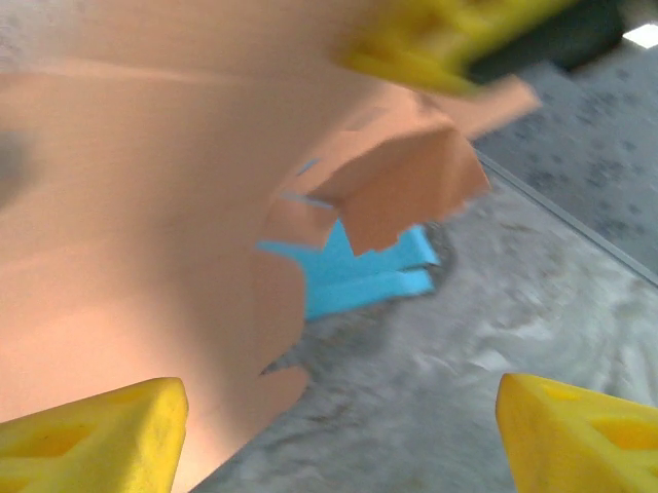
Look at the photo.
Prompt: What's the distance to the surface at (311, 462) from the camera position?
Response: 31.6 cm

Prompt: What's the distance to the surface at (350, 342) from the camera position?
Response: 37.8 cm

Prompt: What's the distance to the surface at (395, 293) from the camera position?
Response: 40.7 cm

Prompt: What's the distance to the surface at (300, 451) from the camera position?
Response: 32.0 cm

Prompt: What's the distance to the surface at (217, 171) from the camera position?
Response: 12.0 cm

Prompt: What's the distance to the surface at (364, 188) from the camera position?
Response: 24.7 cm

